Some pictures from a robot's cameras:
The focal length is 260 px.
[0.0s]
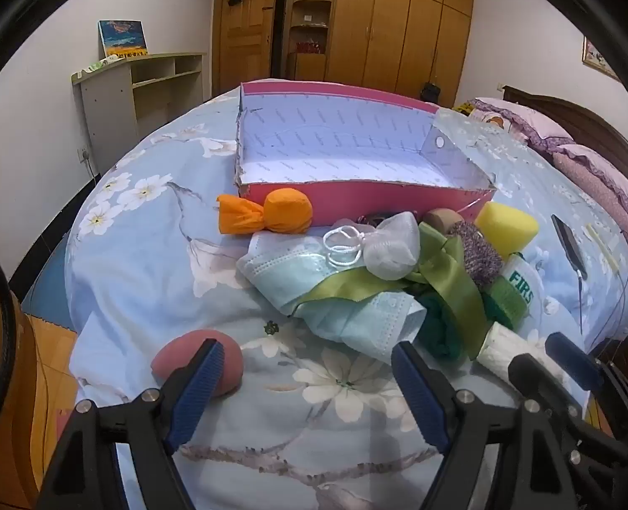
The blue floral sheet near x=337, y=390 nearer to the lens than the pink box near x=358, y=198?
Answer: yes
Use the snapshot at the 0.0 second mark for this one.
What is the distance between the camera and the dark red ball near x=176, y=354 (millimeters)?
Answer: 115 mm
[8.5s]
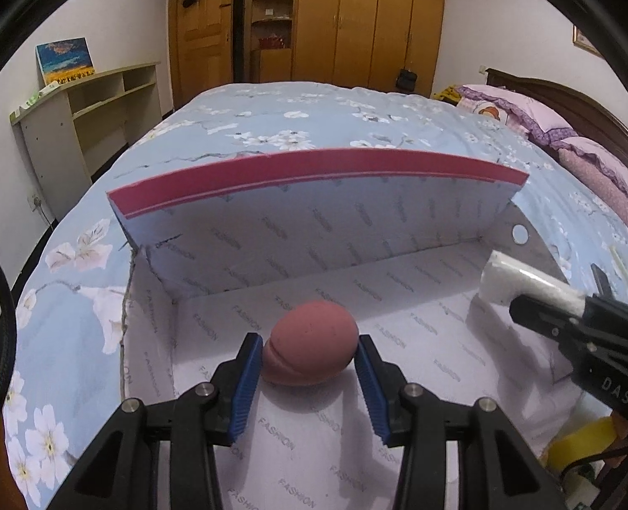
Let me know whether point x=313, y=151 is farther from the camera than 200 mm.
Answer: no
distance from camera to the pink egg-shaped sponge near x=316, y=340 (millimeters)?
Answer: 101 mm
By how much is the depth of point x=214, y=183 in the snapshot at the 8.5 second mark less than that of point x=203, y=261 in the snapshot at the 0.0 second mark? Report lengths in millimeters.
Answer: 81 mm
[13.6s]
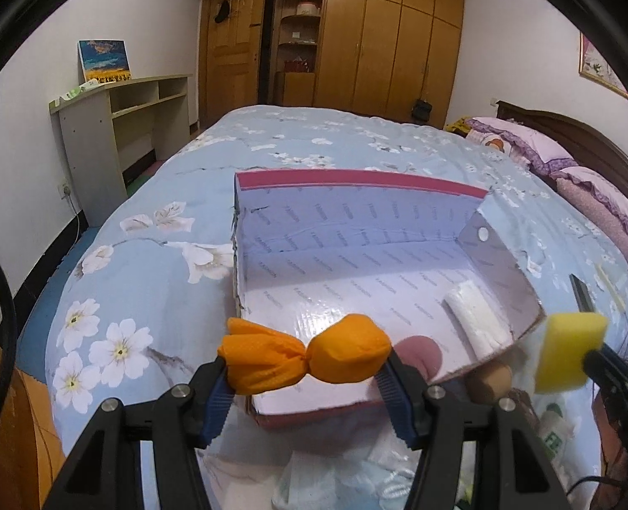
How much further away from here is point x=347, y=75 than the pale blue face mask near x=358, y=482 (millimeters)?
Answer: 2161 mm
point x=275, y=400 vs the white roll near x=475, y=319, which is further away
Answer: the white roll near x=475, y=319
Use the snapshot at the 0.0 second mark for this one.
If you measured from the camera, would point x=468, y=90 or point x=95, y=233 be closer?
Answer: point x=95, y=233
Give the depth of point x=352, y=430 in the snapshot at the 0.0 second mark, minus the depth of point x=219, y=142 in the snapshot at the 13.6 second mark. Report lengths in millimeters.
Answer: -444 mm
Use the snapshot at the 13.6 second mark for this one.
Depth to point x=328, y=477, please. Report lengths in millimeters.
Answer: 103 mm
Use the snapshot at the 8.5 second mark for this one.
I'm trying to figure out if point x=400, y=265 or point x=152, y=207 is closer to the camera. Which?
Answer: point x=152, y=207
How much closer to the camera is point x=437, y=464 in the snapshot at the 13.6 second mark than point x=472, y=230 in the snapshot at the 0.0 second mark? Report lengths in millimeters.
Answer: 139 mm
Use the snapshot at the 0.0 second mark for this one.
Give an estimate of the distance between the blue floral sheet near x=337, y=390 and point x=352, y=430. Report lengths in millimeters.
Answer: 25 mm
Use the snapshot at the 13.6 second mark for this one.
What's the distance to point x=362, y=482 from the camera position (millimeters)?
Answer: 100 mm
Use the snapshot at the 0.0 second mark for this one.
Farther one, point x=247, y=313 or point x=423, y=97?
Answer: point x=423, y=97
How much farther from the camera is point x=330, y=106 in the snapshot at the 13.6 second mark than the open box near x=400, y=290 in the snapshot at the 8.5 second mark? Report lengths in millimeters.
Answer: 2333 mm
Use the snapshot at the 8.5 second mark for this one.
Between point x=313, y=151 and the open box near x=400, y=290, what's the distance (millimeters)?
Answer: 112 mm
